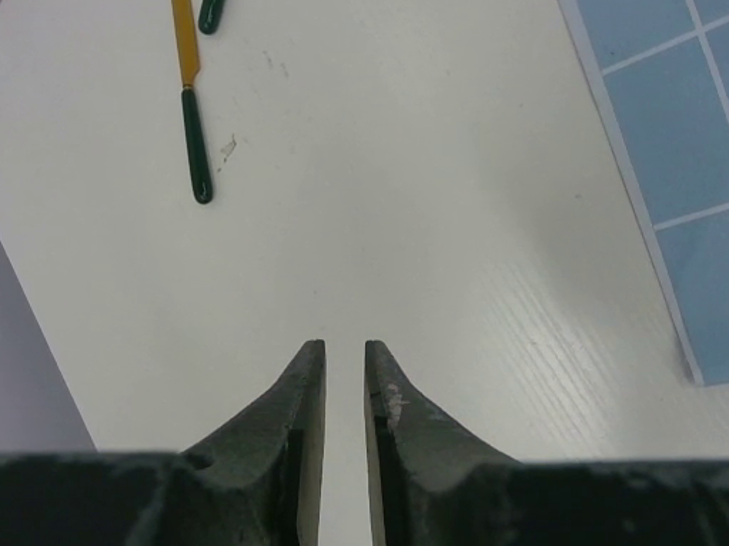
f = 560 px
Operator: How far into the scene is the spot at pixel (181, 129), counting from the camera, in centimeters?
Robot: About 40.8 cm
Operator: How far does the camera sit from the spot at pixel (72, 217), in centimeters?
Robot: About 46.9 cm
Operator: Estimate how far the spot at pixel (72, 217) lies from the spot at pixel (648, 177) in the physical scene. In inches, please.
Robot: About 17.2 in
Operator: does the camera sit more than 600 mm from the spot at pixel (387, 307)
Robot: No
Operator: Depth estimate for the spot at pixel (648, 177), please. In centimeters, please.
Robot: About 27.7 cm
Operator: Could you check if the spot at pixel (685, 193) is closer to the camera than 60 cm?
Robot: Yes
